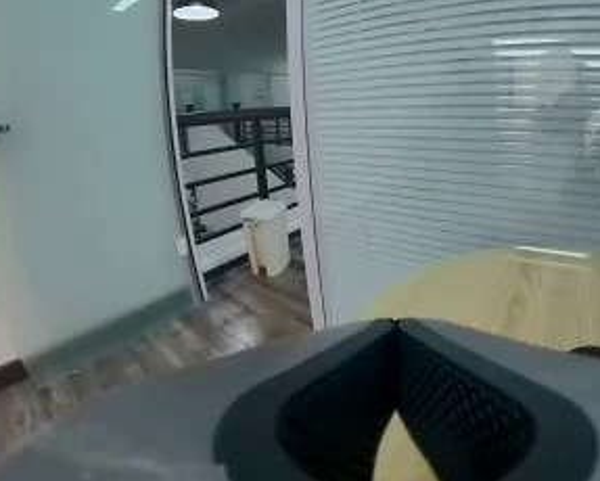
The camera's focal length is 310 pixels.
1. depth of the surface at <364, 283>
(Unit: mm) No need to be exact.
The camera sees the surface at <364, 283> at a depth of 870mm.
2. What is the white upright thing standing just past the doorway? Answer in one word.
Bin
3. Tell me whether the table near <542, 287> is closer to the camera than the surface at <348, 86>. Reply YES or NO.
YES
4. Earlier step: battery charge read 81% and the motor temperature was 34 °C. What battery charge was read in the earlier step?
81%
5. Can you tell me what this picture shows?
A dark gripper is in front of a light wooden table in a room with glass walls and blinds, with an open doorway leading to a railing and a white bin.
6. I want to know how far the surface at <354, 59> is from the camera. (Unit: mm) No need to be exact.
Judging by eye, the surface at <354, 59> is 633mm from the camera.
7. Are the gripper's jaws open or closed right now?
The gripper looks closed, with its fingertips meeting.
